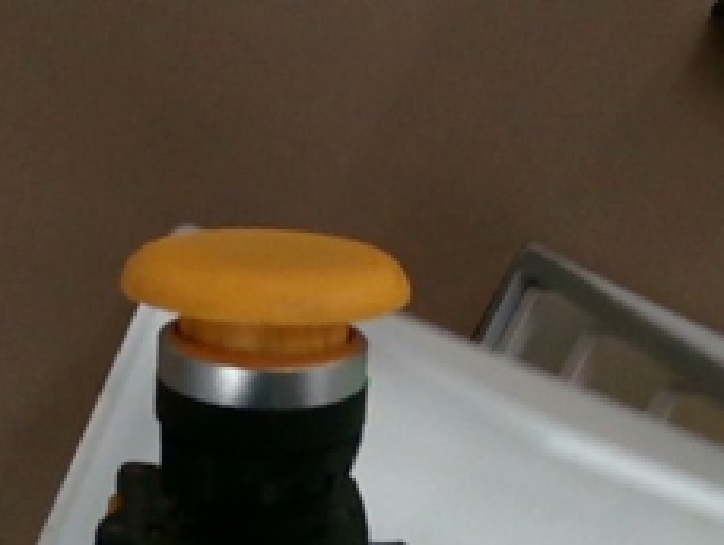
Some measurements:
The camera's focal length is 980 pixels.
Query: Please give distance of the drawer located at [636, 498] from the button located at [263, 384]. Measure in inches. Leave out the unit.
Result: 6.7
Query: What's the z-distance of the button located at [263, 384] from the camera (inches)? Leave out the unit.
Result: 4.9
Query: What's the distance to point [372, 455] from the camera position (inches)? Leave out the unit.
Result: 9.9
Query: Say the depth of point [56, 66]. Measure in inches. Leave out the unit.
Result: 16.4
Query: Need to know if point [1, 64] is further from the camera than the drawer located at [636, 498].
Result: yes
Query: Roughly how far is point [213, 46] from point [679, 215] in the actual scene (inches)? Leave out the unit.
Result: 9.3
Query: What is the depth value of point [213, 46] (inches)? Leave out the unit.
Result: 16.7
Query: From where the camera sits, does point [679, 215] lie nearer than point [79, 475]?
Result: no
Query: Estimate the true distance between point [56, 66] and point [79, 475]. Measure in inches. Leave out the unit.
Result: 9.3
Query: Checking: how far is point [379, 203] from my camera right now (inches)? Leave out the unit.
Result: 17.9
